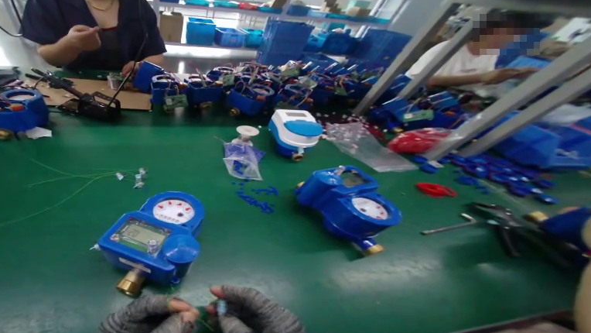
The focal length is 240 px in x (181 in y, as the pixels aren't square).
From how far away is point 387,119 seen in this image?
1.064 m

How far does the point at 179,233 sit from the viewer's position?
0.829ft

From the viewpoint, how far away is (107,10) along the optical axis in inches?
29.28

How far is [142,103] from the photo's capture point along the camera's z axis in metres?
0.662

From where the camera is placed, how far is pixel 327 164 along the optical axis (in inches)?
27.56

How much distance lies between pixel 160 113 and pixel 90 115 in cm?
21.1

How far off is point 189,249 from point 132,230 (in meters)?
0.082

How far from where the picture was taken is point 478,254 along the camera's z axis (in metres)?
0.621

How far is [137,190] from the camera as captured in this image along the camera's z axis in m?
0.397

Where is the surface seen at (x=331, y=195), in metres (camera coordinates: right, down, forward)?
(0.053, 0.063, 0.442)

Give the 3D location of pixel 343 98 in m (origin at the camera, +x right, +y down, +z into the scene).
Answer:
(0.163, -0.349, 1.098)

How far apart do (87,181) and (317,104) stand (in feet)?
2.920

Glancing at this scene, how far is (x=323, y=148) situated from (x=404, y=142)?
238 millimetres

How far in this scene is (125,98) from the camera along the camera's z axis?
0.654 m

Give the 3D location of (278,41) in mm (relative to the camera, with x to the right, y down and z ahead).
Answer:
(-305, -2704, 4284)

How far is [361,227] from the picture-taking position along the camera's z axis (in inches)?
17.62
